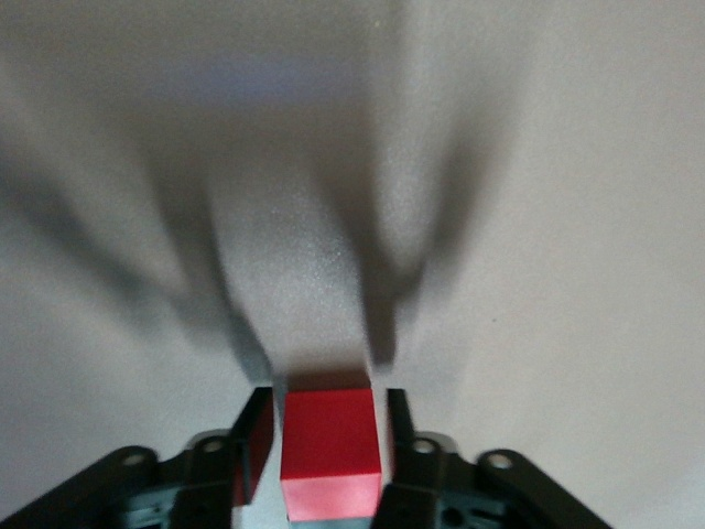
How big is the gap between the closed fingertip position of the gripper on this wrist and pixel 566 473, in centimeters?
14.0

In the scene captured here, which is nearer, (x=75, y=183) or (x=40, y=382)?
(x=75, y=183)

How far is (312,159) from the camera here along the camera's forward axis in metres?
0.106

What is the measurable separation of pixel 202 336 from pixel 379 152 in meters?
0.083

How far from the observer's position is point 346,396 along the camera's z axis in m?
0.158

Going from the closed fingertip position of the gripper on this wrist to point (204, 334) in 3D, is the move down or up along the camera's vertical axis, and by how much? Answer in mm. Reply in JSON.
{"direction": "up", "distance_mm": 41}

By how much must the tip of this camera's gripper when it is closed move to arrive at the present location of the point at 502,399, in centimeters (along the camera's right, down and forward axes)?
(7.1, -0.9, 1.1)

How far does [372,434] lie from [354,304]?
48 millimetres

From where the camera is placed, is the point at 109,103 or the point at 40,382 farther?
the point at 40,382

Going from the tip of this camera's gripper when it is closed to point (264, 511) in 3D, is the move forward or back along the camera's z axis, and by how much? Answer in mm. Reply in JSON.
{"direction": "forward", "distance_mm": 51}

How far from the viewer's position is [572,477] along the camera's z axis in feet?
0.736

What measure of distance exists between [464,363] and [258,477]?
3.20 inches

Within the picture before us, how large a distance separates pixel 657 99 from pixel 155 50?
116 mm

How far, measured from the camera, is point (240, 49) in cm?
8.9

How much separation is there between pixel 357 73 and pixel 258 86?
2.2cm

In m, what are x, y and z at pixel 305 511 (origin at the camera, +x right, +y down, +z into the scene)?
(-0.018, 0.085, 0.148)

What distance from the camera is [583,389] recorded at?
0.575 feet

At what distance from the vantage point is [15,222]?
0.358ft

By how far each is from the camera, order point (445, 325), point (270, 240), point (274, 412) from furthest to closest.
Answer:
point (274, 412), point (445, 325), point (270, 240)

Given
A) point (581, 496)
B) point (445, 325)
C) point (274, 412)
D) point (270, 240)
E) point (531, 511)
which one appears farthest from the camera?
point (581, 496)

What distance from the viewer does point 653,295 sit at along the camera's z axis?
5.72 inches

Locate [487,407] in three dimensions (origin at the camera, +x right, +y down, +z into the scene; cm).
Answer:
(5.5, 5.8, 17.7)

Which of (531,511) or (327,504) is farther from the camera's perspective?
(327,504)

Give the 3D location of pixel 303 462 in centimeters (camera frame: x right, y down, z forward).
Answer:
(-1.7, 6.4, 14.0)

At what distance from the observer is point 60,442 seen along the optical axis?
0.167m

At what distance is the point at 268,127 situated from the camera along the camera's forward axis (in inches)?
3.93

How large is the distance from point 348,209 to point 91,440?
0.142m
